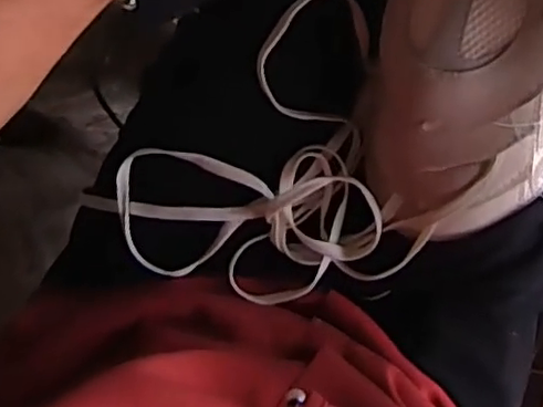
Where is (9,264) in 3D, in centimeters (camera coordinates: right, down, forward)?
(-27.5, 6.1, 72.7)

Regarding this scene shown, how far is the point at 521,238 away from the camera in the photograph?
16.75 inches

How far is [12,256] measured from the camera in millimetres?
738

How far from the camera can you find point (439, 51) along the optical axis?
337mm

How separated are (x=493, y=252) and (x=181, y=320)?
20.2 centimetres

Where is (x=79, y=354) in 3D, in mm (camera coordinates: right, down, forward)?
(-112, 87, 411)

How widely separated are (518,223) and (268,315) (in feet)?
0.555

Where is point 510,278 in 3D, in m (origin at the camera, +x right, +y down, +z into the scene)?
(0.153, 0.046, 0.428)

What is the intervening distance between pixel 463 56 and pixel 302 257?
0.562 feet

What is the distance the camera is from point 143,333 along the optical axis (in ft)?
1.364

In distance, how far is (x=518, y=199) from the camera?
0.415 metres

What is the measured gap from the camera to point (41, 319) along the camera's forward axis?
44.3 cm

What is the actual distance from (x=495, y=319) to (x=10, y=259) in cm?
51.7

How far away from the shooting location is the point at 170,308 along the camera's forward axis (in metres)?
0.429

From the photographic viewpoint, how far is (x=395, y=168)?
401 millimetres

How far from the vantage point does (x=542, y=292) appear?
17.13 inches
